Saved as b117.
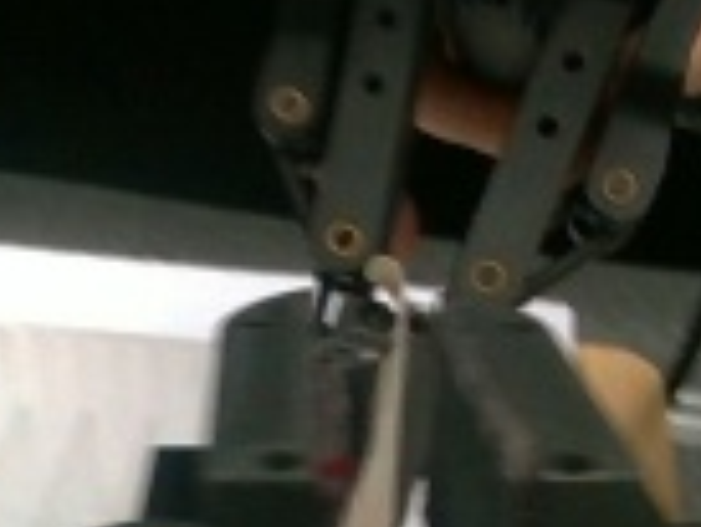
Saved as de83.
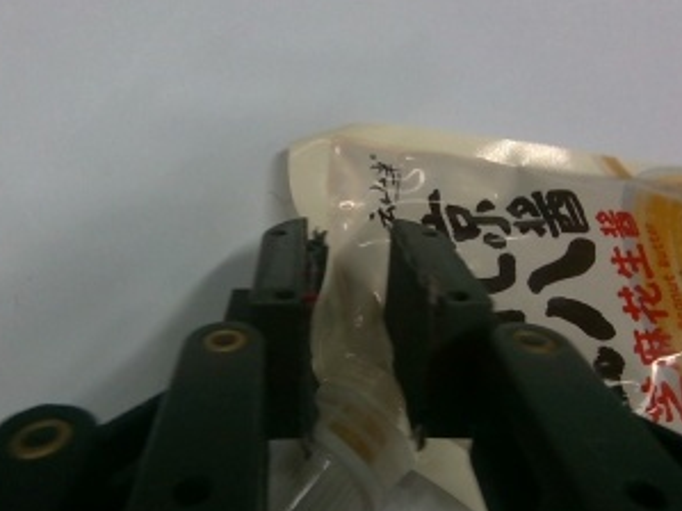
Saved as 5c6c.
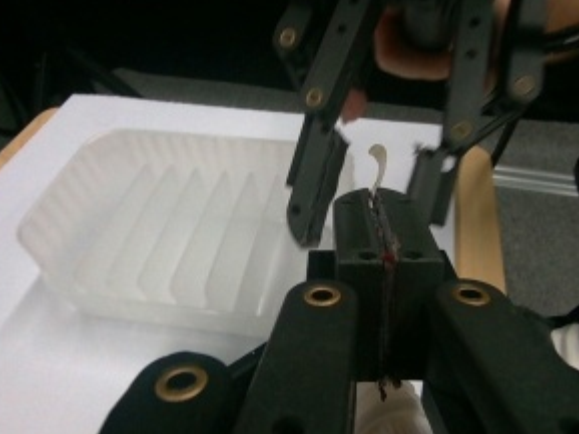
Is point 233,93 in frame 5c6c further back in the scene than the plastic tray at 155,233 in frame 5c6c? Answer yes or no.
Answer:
yes
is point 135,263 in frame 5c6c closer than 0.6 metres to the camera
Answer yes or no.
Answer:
yes
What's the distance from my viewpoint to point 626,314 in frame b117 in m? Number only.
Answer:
1.43
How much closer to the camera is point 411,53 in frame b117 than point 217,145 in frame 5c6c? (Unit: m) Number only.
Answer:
0.20
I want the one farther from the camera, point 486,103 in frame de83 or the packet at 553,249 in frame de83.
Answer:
point 486,103 in frame de83
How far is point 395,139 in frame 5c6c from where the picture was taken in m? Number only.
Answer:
0.49
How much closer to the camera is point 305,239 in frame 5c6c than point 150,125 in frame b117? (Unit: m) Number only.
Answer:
1.25
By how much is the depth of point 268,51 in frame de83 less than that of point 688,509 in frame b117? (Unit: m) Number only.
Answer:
1.10
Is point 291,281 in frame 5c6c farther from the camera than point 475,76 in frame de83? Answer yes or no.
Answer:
yes
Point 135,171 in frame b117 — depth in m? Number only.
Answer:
1.43
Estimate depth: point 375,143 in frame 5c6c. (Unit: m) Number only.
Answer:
0.48
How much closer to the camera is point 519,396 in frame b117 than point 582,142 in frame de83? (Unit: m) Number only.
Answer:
0.05
